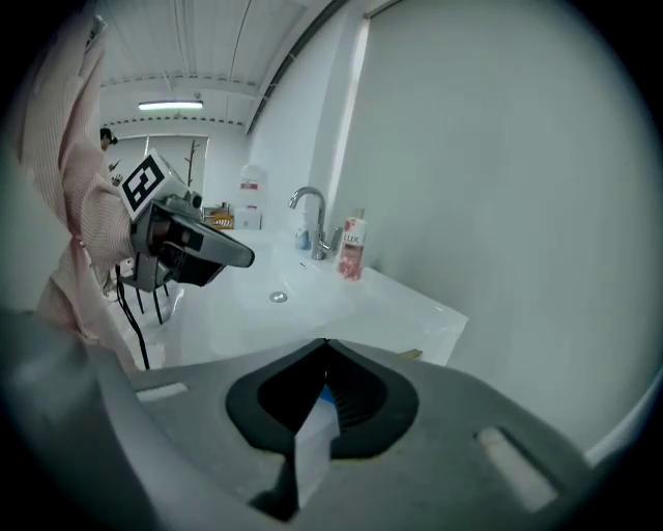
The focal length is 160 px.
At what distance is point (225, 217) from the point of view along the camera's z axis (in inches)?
119.43

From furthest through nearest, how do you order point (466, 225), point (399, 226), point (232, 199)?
point (232, 199), point (399, 226), point (466, 225)

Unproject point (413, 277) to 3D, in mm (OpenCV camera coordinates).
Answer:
(283, 43, 495)

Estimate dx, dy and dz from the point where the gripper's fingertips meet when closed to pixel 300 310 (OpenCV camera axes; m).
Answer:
(-0.094, 0.103, 0.408)

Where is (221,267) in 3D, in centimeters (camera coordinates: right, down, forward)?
(-14.5, 0.3, 18.3)

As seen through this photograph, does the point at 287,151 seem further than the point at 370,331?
Yes

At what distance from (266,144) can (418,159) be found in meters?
1.76

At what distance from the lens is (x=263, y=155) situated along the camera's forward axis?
155.7cm

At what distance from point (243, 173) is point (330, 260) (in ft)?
4.98

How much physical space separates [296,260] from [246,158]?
4.07 m

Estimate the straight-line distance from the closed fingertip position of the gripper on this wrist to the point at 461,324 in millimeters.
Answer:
350

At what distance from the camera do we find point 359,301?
399mm

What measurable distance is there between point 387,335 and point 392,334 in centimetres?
1.0

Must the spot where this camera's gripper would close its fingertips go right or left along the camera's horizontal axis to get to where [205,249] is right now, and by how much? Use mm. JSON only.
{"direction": "left", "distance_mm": 136}

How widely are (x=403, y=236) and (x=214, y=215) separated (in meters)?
4.24

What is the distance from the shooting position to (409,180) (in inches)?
18.57

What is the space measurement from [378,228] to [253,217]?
1.46m

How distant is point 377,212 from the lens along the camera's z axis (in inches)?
23.61

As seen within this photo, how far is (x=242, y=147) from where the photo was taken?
9.811ft

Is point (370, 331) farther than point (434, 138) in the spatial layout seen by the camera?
No

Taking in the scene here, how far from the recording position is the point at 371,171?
0.60m

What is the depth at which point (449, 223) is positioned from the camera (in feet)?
1.27

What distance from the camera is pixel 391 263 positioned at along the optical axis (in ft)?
1.86

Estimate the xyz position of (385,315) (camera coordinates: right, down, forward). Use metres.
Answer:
(0.131, 0.122, 0.351)

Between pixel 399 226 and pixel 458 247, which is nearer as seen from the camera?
pixel 458 247

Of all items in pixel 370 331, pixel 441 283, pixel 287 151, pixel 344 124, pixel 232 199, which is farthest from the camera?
pixel 232 199

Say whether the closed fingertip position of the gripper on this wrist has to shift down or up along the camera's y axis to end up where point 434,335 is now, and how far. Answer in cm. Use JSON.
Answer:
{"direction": "down", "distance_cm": 9.9}
